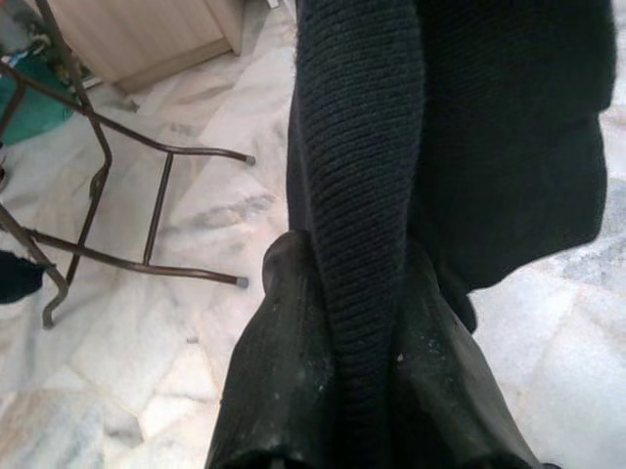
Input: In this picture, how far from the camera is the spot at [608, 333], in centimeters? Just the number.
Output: 66.2
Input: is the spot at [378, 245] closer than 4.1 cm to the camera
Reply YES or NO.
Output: NO
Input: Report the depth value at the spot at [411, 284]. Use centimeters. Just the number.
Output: 6.7
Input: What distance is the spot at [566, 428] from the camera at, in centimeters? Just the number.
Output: 60.9
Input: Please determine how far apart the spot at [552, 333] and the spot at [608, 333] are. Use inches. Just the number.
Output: 3.3
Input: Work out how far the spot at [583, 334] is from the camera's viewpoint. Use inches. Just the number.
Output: 26.5
